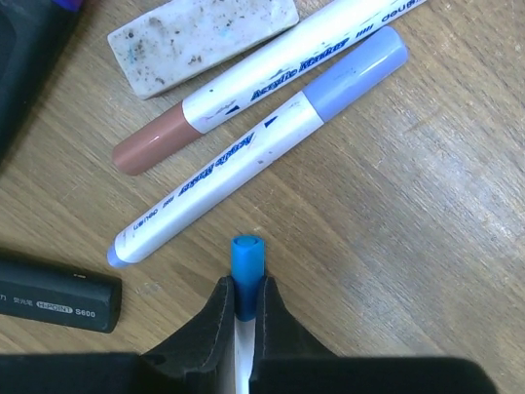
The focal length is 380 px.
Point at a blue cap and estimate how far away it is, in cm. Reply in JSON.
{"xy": [384, 53], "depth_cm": 10.8}
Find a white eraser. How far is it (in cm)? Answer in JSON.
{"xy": [185, 36], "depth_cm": 11.0}
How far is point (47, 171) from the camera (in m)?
0.142
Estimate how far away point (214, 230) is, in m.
0.145
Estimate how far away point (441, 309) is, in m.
0.149
